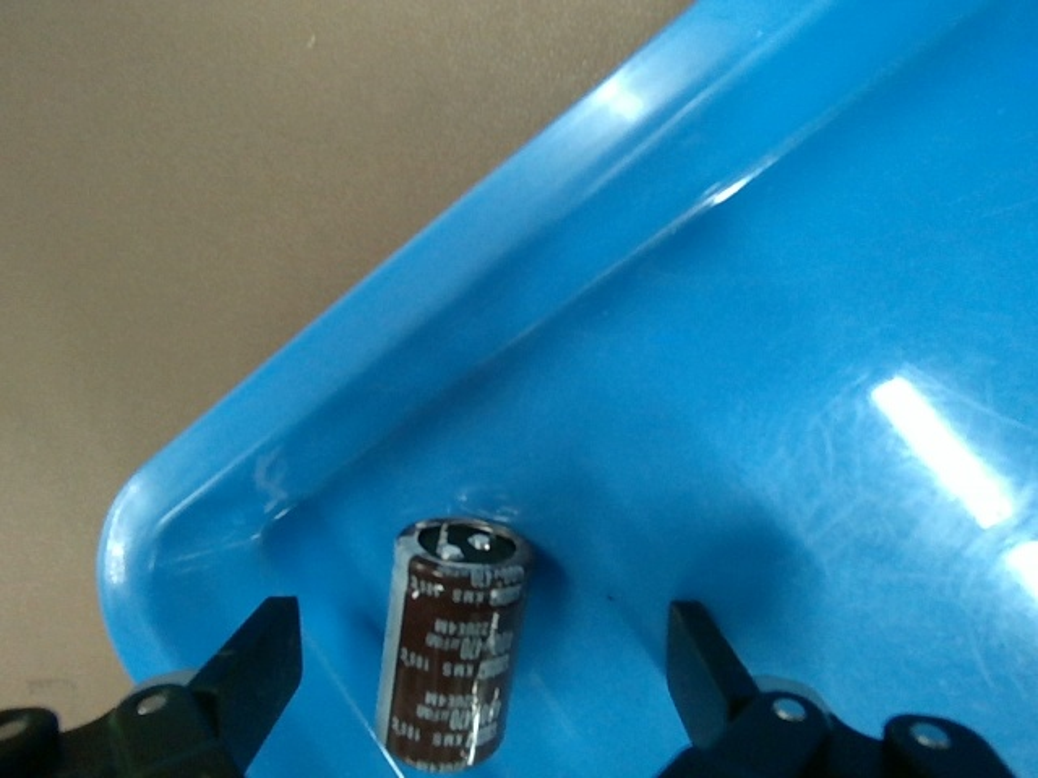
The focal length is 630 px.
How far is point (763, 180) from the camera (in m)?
0.125
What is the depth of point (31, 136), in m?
0.171
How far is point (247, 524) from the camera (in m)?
0.153
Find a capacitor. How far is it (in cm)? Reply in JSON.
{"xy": [459, 568], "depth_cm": 12.6}
